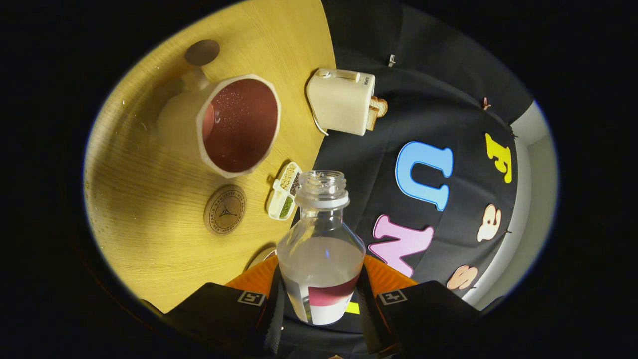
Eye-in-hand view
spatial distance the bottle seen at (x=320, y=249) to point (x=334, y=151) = 0.619 metres.
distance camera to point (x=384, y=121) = 0.660 metres.
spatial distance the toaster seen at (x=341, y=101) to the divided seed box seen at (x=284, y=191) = 0.275 metres.
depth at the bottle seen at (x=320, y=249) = 0.094 metres.
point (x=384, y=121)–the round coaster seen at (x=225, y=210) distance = 0.730 metres.
